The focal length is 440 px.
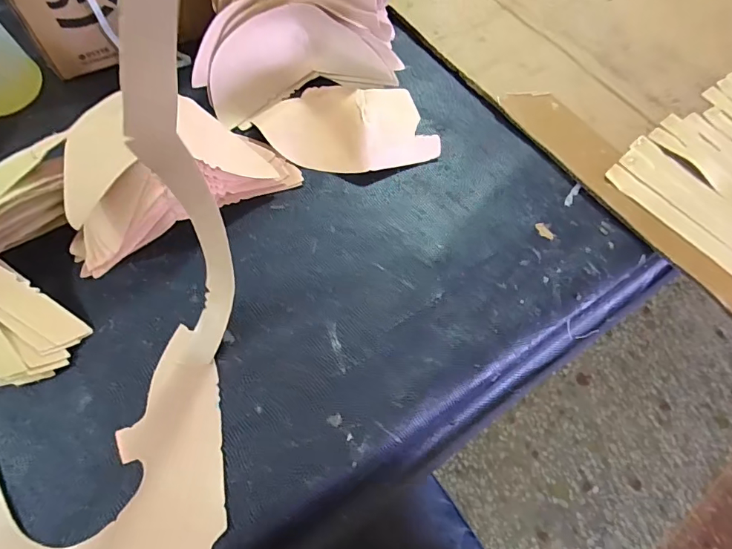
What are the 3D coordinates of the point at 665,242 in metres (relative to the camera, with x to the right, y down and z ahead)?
(0.225, -0.024, 0.331)

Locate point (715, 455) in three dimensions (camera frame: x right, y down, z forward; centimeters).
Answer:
(83.5, 43.2, 105.3)

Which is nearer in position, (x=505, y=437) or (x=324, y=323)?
(x=324, y=323)

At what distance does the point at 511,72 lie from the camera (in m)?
0.395

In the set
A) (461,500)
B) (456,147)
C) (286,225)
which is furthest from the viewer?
(461,500)

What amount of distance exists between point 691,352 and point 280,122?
1303mm

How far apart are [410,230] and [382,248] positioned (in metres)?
0.026

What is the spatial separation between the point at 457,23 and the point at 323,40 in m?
0.141

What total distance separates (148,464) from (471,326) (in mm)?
213

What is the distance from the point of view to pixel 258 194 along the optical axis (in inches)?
13.04

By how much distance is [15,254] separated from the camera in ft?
0.985

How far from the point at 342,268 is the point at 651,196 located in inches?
9.83

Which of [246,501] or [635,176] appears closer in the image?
[246,501]

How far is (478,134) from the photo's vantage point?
370 mm

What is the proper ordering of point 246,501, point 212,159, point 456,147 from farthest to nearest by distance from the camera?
point 456,147
point 212,159
point 246,501

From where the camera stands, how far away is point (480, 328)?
298 millimetres

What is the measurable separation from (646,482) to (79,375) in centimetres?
119.4

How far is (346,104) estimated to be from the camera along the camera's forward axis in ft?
1.094

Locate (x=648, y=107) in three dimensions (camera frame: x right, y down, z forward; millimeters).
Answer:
(247, -146, 386)

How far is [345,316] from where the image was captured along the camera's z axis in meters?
0.298

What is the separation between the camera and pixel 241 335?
0.942 ft

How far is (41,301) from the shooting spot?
0.888ft

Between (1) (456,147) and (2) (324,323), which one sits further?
(1) (456,147)
